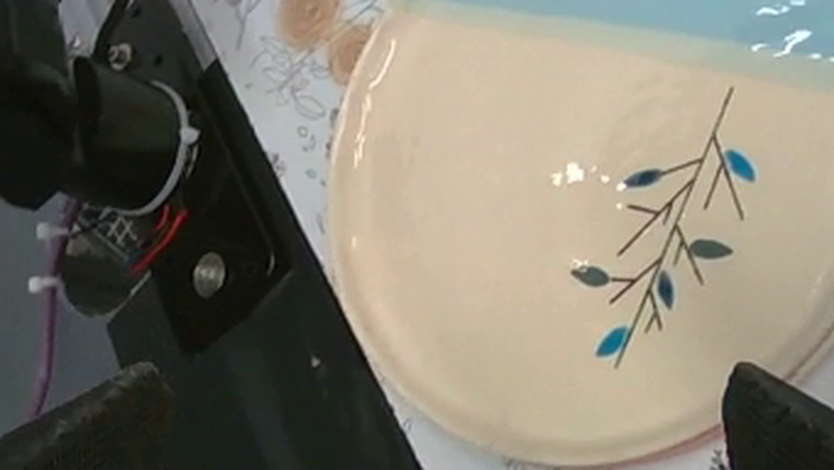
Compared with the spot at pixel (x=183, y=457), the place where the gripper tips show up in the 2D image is higher.
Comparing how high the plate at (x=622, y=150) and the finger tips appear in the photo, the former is higher.
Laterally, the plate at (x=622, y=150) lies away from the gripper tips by 2.2 in right.
